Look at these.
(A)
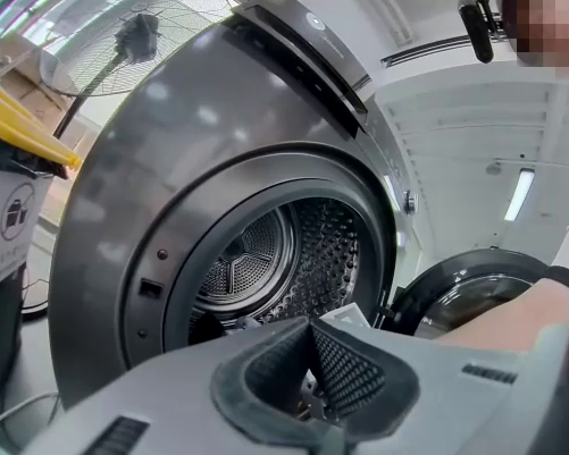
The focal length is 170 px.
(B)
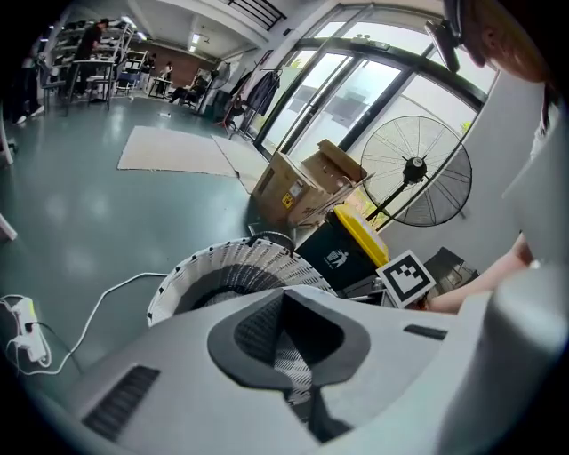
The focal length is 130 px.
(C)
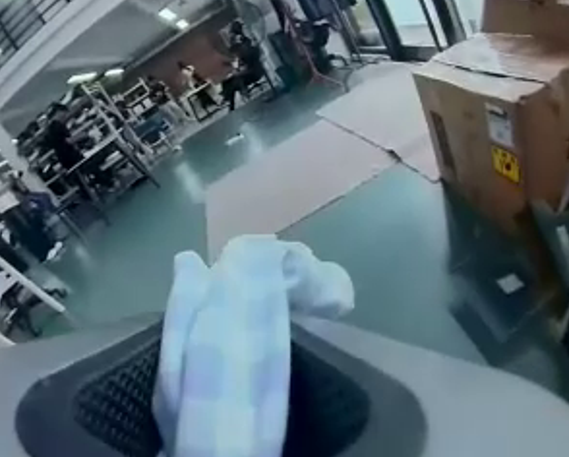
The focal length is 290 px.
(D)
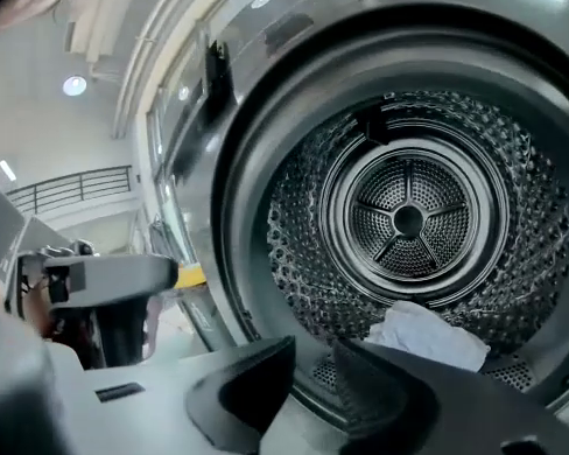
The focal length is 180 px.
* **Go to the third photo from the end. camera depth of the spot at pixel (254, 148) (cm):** 239.3
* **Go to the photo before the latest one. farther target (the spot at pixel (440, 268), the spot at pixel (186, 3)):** spot at pixel (186, 3)
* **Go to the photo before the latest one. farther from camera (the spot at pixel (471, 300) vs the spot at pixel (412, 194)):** spot at pixel (412, 194)
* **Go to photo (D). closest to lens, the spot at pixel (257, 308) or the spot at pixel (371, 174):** spot at pixel (257, 308)
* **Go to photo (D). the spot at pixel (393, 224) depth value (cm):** 49.5
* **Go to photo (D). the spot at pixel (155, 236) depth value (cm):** 260.6
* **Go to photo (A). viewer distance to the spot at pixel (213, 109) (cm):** 11.6
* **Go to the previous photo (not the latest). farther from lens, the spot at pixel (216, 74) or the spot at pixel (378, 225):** spot at pixel (216, 74)
